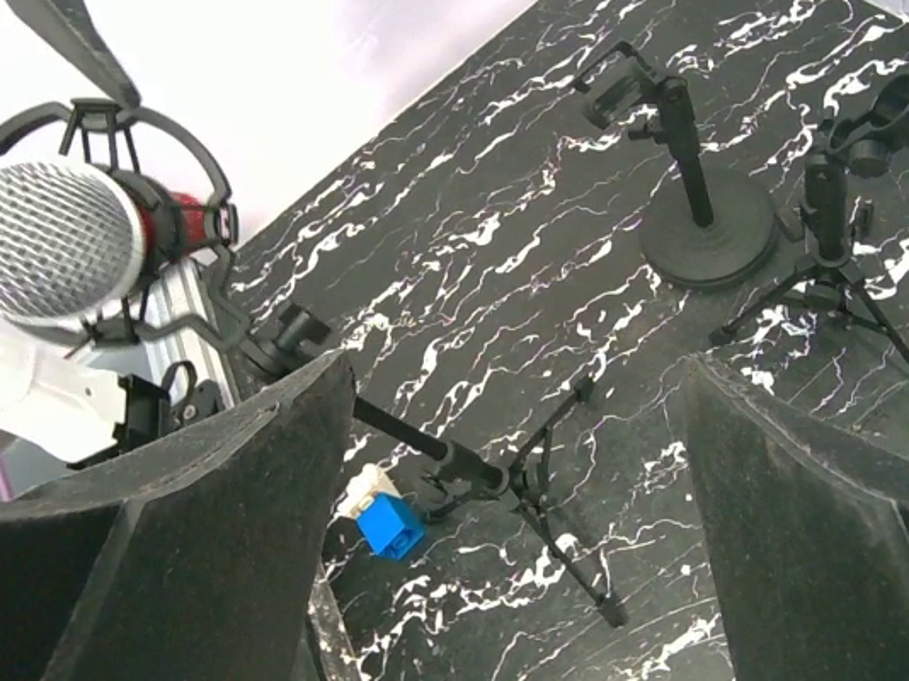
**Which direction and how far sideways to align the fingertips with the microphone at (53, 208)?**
14.5 cm left, roughly.

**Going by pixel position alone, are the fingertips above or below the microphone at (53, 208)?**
In the image, the fingertips are below the microphone at (53, 208).

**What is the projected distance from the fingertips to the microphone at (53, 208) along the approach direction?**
Around 6.9 cm forward.

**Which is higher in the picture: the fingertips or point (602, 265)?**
In the picture, point (602, 265) appears higher than the fingertips.

